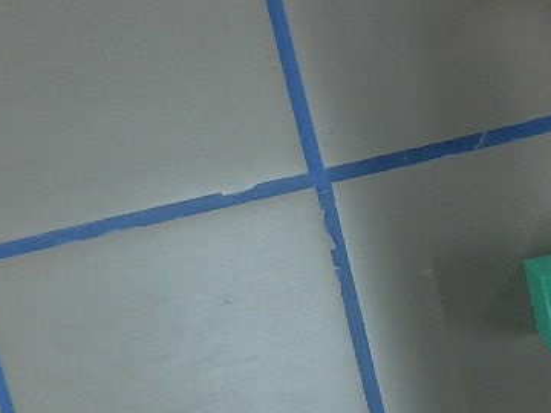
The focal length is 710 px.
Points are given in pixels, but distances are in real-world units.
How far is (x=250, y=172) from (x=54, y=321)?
16.6cm

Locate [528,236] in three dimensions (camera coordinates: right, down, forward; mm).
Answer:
(161, 19, 439)

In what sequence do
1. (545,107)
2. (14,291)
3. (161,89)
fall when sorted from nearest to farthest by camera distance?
1. (545,107)
2. (161,89)
3. (14,291)

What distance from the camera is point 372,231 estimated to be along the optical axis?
0.453m

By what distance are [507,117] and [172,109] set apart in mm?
213

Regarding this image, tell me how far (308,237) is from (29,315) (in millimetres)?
193

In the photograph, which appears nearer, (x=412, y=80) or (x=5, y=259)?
(x=412, y=80)

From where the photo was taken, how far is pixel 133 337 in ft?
1.586

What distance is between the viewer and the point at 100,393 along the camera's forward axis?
1.612ft

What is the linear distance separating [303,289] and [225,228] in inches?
2.54

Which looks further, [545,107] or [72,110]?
[72,110]

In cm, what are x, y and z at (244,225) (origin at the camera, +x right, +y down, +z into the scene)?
(-2.0, 1.2, 46.4)

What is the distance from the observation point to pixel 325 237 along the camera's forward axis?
45.8cm

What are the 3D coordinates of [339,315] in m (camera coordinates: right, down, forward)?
(0.042, 0.072, 0.462)

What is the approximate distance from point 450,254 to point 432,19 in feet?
0.491

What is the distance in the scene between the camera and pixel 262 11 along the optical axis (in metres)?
0.447

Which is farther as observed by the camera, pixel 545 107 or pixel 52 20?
pixel 52 20

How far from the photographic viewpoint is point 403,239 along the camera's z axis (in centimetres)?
45.1

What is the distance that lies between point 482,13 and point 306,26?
110 millimetres

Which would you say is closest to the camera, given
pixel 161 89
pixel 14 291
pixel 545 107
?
pixel 545 107

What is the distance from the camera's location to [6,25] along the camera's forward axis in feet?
1.543

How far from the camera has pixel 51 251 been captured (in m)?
0.484

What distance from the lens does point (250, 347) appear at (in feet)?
1.553
